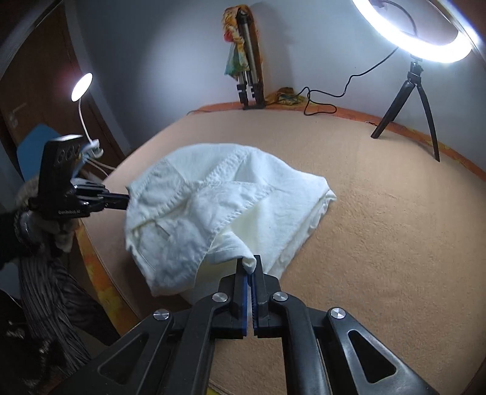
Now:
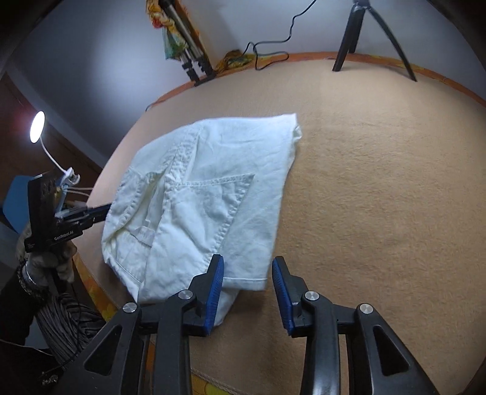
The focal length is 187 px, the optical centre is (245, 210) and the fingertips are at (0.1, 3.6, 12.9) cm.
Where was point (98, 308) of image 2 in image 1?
[95, 287]
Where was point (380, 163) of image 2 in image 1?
[391, 231]
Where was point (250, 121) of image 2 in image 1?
[288, 169]
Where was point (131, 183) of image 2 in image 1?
[170, 180]
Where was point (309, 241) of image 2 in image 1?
[325, 280]
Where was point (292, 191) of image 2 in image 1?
[319, 237]
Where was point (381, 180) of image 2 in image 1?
[389, 244]
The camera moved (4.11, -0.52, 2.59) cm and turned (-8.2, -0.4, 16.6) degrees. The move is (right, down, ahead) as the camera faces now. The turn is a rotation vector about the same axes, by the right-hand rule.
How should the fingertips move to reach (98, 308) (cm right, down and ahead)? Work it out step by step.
Match in image 1: (95, 287)
Lens distortion: too large to triangulate
Depth by eye: about 19.2 cm
Right of the camera: about -22.8 cm
Down from the camera: about 15.2 cm
Offset = (right, down, depth) - fingertips = (-22.8, 15.2, 19.2) - (0.1, 3.6, 12.9) = (-22.9, 11.6, 6.3) cm
Would the fingertips close on that exact spot? no
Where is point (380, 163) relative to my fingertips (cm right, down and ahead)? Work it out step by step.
Match in image 1: (391, 231)
Lens distortion: too large to triangulate
Depth by eye: about 14.3 cm
Right of the camera: about 13.2 cm
Down from the camera: about -4.6 cm
Offset = (right, down, depth) - fingertips = (13.2, -4.6, 14.3) - (0.1, 3.6, 12.9) = (13.1, -8.2, 1.4) cm
Would the fingertips close on that exact spot? no
